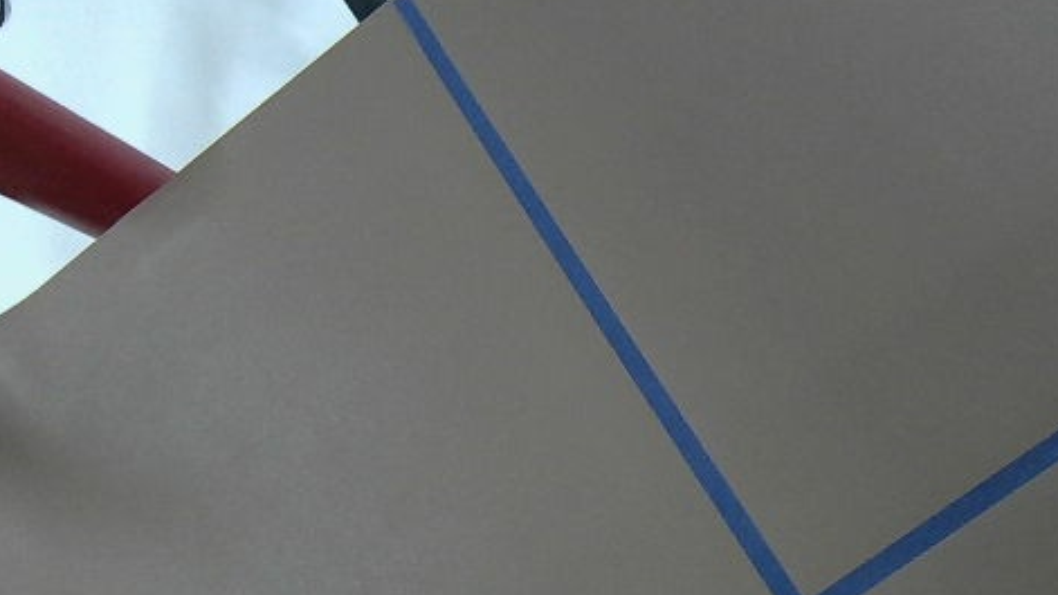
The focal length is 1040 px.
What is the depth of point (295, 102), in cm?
57.0
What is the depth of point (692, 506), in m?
0.451
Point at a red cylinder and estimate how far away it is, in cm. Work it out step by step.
Location: (25, 144)
Opposite edges: (14, 198), (65, 111)
Apparent span = √((65 − 14)² + (198 − 111)²) = 101 px
Actual span ≈ 5.7 cm
Depth = focal length × actual span / apparent span = 1040 × 5.7 / 101 = 58.7 cm
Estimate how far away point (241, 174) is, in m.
0.570
